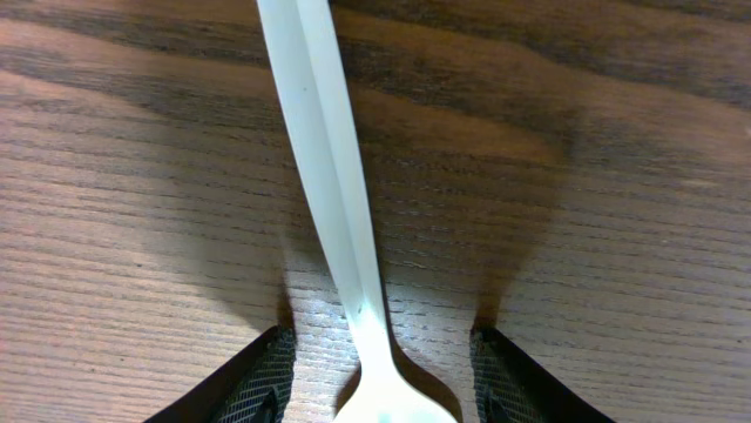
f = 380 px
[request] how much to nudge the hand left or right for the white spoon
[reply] left: 0.5 inches
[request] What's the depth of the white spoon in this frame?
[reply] 2.5 inches
